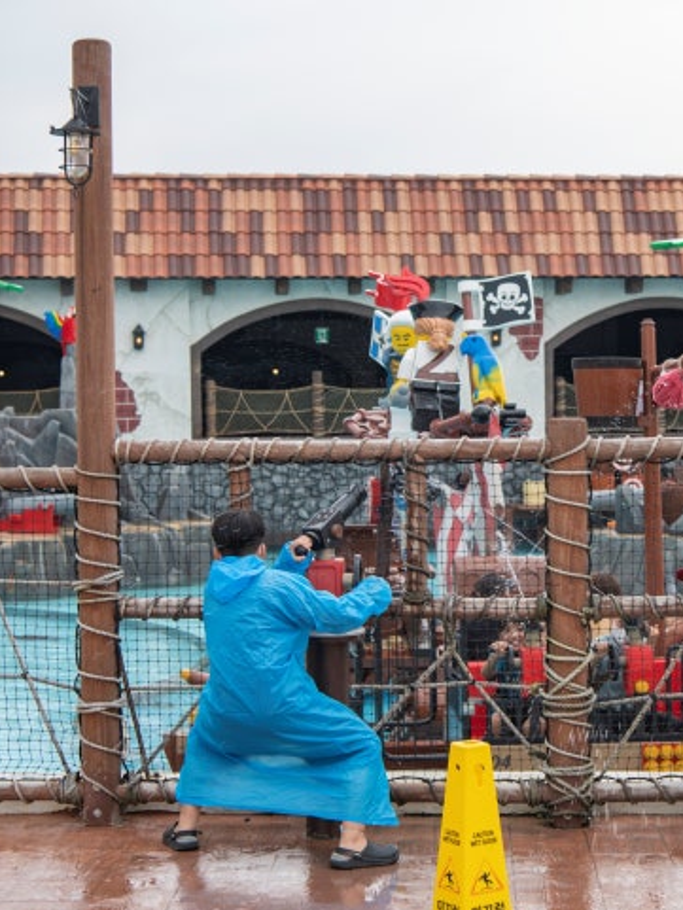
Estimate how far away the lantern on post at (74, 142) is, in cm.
577.0
